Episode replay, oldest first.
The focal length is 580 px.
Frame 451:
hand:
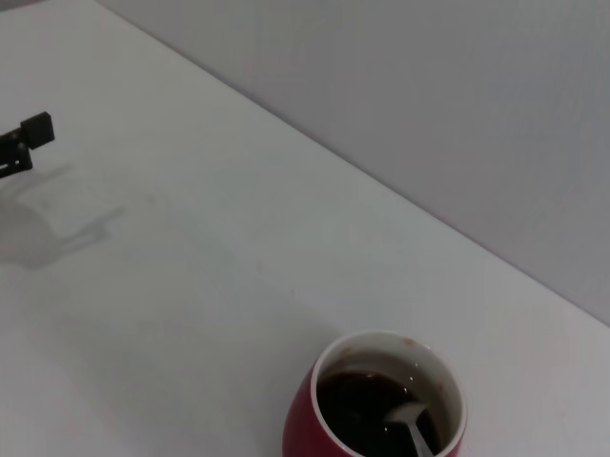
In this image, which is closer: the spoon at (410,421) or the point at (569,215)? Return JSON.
{"estimate": "spoon at (410,421)"}
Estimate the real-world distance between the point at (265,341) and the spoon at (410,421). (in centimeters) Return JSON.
{"estimate_cm": 11.9}
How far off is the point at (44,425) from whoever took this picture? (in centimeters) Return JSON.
{"estimate_cm": 33.5}
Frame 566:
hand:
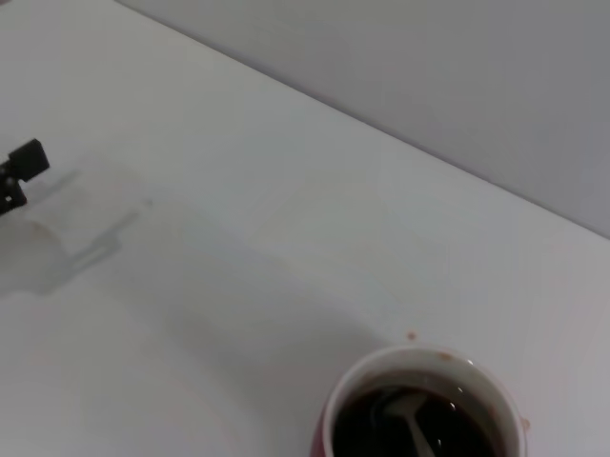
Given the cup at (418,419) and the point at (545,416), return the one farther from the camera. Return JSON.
{"estimate": "point at (545,416)"}
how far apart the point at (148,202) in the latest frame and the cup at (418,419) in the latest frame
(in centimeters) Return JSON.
{"estimate_cm": 25.4}
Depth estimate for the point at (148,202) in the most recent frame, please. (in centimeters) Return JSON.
{"estimate_cm": 42.6}
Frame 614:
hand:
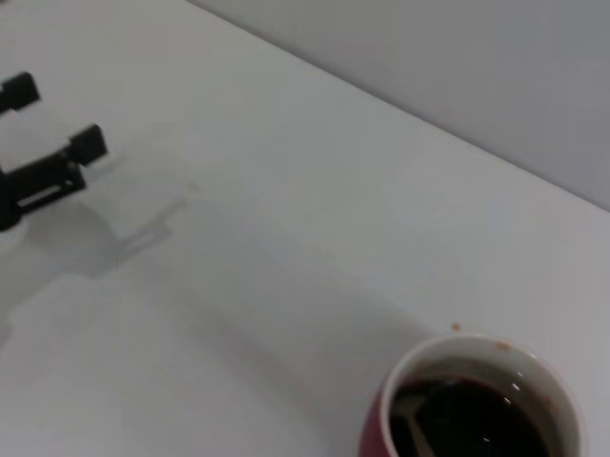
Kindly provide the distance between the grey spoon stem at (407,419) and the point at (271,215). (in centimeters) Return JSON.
{"estimate_cm": 18.3}
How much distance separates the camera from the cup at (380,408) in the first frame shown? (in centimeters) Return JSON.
{"estimate_cm": 33.4}
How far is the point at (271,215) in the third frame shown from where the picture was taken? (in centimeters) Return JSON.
{"estimate_cm": 40.8}
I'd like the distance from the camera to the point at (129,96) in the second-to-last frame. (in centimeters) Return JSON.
{"estimate_cm": 50.8}
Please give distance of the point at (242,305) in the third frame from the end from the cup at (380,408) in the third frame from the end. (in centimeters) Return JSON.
{"estimate_cm": 13.1}
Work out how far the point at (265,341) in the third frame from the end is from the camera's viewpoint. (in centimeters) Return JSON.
{"estimate_cm": 39.6}
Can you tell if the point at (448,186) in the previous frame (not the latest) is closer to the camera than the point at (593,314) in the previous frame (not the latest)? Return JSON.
{"estimate": false}
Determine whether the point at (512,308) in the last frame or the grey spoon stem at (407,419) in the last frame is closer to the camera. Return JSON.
{"estimate": "grey spoon stem at (407,419) in the last frame"}
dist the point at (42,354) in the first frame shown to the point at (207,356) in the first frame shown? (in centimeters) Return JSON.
{"estimate_cm": 10.1}
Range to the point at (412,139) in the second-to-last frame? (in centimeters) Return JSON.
{"estimate_cm": 45.7}
